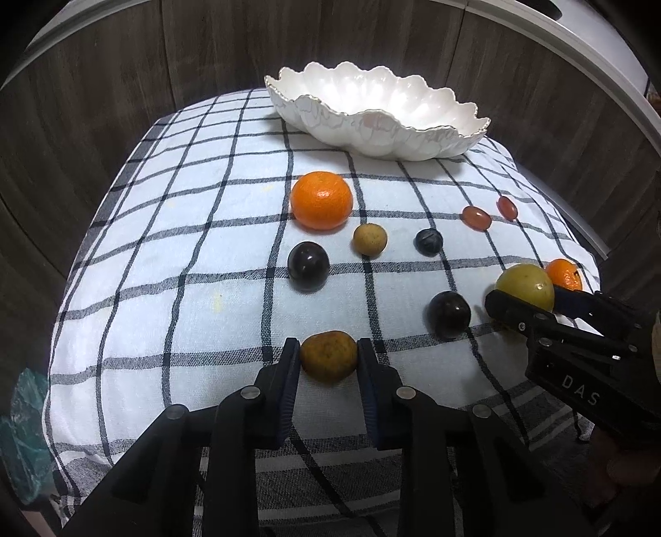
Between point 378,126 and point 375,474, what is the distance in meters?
0.24

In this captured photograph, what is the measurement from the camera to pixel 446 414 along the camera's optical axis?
0.06 meters

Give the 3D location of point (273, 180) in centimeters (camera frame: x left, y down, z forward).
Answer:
(4.8, -9.2, 21.6)

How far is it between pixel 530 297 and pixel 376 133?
0.574 ft

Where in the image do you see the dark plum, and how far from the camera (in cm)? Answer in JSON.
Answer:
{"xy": [449, 313], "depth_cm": 13.2}

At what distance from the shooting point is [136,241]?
0.550ft

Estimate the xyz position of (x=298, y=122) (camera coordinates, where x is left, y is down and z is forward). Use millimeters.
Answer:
(29, -162, 223)

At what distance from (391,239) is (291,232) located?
75 millimetres

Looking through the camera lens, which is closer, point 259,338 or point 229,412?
point 229,412

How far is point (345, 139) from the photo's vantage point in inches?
8.36

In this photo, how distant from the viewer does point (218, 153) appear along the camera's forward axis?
239 millimetres

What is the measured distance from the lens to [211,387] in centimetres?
11.9

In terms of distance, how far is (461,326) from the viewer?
133 millimetres

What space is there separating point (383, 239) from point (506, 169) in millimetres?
285

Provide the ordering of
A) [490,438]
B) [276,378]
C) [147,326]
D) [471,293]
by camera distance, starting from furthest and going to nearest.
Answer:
[471,293]
[147,326]
[276,378]
[490,438]

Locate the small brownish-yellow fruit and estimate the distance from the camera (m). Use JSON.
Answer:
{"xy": [328, 359], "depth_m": 0.106}

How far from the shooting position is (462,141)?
0.20m

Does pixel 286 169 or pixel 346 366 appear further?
pixel 286 169

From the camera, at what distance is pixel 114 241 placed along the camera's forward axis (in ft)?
0.55
